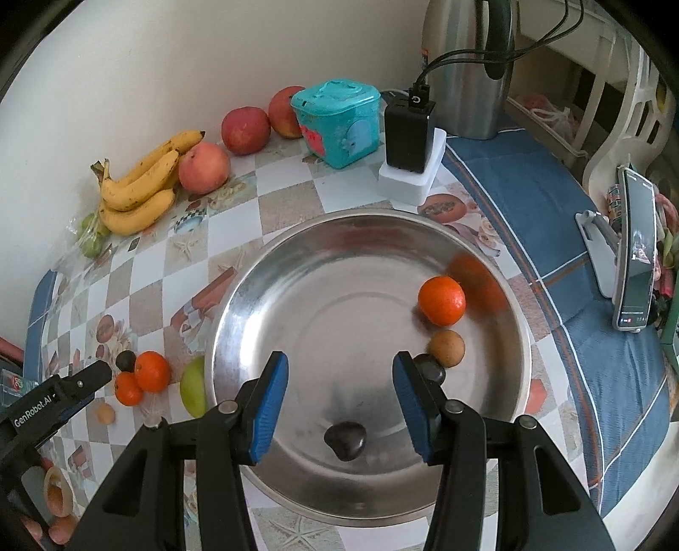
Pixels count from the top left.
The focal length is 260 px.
Q1. How far off is the small brown fruit at pixel x=444, y=348 from whoever took this picture?
Options: 0.10 meters | 0.17 meters | 0.06 meters | 0.04 meters
A1. 0.17 meters

Q2. Determine the distance from the charger block at pixel x=408, y=135 to the point at x=350, y=230.
Options: 0.04 meters | 0.10 meters | 0.15 meters | 0.06 meters
A2. 0.10 meters

Q3. Estimate the distance from the camera to the bowl at pixel x=238, y=305.
Options: 0.20 meters | 0.28 meters
A3. 0.20 meters

